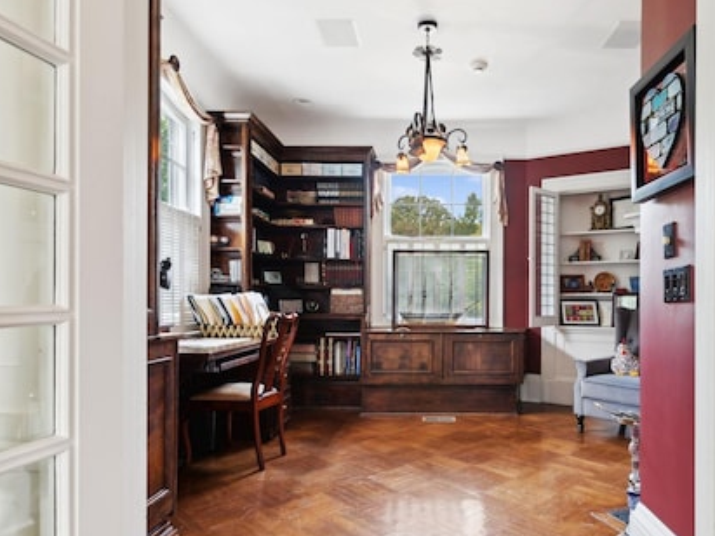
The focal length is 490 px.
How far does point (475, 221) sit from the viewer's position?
5.58m

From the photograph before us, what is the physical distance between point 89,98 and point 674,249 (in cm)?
173

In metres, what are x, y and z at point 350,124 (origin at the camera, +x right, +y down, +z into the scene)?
(-0.03, -1.59, 5.74)

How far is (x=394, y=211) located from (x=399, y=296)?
3.25 ft

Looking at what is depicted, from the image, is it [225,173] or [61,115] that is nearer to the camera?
[61,115]

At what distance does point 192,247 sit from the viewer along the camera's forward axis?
4277 mm

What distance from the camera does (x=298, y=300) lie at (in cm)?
544

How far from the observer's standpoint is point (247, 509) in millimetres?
2696

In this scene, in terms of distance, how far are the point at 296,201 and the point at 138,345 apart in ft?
14.4

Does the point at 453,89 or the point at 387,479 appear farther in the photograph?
the point at 453,89

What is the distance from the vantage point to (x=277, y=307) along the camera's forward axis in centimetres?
544

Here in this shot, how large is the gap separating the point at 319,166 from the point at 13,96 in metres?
4.60

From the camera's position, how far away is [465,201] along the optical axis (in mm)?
5637

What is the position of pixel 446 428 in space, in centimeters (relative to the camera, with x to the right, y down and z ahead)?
(82, 147, 429)

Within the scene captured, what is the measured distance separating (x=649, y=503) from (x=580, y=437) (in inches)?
91.8

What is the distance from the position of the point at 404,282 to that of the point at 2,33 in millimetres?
4755

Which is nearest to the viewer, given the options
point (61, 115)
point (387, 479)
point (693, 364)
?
point (61, 115)

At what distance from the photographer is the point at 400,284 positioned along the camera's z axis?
18.3 ft

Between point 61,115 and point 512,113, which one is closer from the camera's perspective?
point 61,115

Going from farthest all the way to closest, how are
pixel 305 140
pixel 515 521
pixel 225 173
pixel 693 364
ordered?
pixel 305 140 → pixel 225 173 → pixel 515 521 → pixel 693 364

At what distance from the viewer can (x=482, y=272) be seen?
17.9 ft

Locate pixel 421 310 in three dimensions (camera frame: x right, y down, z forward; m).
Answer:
(0.76, 0.49, 5.50)

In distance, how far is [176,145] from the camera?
4189 mm
